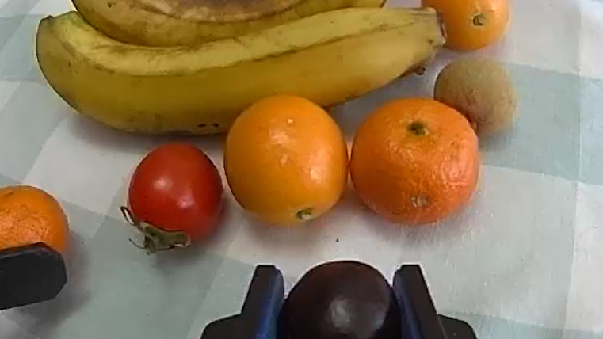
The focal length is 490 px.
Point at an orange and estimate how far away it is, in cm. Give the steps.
Location: (414, 152)
Opposite edges: (350, 160), (478, 160)
Apparent size = 478 - 350 = 128 px
Real size ≈ 3.7 cm
Depth = focal length × real size / apparent size = 490 × 3.7 / 128 = 14.2 cm
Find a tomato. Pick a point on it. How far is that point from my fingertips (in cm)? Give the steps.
Where the fingertips would meet: at (339, 290), depth ≈ 12.9 cm
Tomato: at (177, 188), depth ≈ 13.9 cm
Ahead = object depth - fingertip depth = 13.9 - 12.9 = 1.0 cm
Right of the fingertips ≈ -4.8 cm
Down from the fingertips ≈ -2.7 cm
Straight-line distance = √(ahead² + right² + down²) = √(1.0² + (-4.8)² + (-2.7)²) = 5.6 cm
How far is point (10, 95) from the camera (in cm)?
21.9
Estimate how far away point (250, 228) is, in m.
0.15
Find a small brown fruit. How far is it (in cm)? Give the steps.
Location: (476, 88)
Opposite edges: (448, 64), (513, 119)
Apparent size = √((513 - 448)² + (119 - 64)²) = 85 px
Real size ≈ 2.8 cm
Depth = focal length × real size / apparent size = 490 × 2.8 / 85 = 16.1 cm
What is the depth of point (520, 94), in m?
0.18
